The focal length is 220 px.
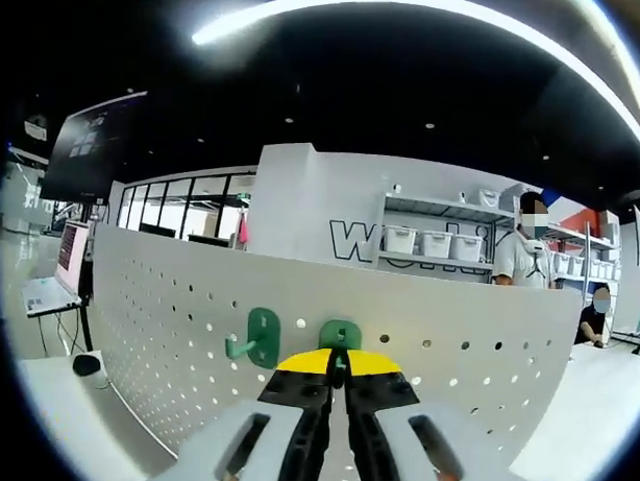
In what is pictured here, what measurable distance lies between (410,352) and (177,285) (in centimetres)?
19.1

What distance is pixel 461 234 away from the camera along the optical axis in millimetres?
2304

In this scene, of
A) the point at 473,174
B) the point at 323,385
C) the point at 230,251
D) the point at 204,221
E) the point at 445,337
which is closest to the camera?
the point at 323,385

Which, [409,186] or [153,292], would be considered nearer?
[153,292]

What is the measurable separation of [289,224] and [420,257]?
5.008 feet

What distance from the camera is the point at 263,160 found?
288.7 cm

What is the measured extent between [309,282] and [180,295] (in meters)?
0.124

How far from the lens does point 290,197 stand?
268.2cm

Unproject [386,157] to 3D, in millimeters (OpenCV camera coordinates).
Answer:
(846, -1089, 2641)

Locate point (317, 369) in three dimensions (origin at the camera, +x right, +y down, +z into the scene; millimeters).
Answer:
(-2, 54, 81)

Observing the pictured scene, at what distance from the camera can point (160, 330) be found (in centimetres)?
17.2

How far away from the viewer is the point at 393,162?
260.3 centimetres

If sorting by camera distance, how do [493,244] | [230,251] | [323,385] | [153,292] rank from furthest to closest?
1. [493,244]
2. [153,292]
3. [230,251]
4. [323,385]

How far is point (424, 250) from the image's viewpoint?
1.894 meters

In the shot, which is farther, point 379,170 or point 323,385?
point 379,170

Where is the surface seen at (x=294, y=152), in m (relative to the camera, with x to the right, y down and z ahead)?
(-0.351, -1.171, 2.791)

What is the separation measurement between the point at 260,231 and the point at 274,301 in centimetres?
268.0

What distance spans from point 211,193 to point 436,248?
403.8 centimetres

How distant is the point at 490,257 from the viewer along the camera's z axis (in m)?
2.102

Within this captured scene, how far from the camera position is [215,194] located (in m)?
3.961

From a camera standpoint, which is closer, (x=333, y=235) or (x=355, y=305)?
(x=355, y=305)

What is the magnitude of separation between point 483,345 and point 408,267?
2.445m

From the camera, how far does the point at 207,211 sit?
13.022ft
